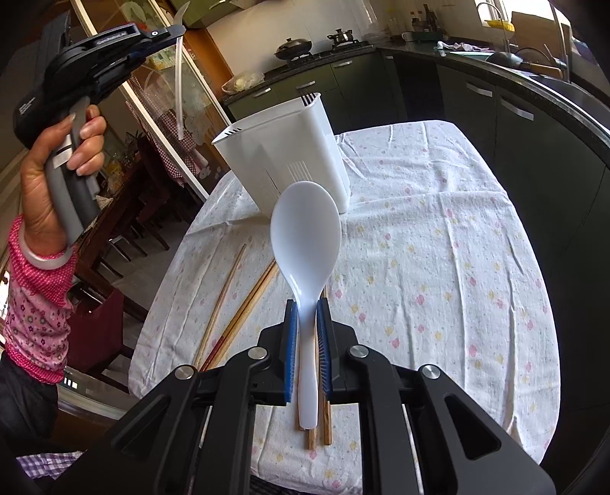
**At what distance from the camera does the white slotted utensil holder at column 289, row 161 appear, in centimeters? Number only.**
26.6

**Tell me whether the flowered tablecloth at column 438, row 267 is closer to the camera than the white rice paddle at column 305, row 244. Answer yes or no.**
no

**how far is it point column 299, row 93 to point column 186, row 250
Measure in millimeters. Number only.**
1642

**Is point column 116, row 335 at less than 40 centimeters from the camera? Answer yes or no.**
no

